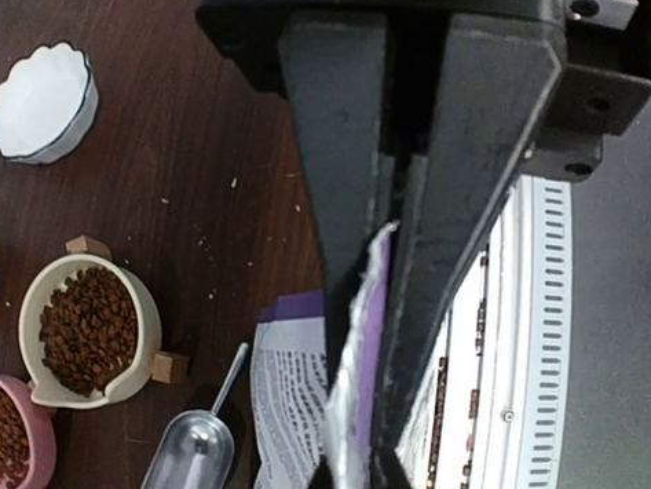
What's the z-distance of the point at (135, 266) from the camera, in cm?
~40.2 centimetres.
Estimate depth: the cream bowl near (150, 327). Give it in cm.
~34.8 centimetres.
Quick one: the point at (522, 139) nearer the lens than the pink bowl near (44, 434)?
Yes.
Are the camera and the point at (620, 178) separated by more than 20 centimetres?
Yes.
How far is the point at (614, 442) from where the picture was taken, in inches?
~13.2 inches.
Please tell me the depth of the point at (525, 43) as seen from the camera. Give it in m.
~0.062 metres.
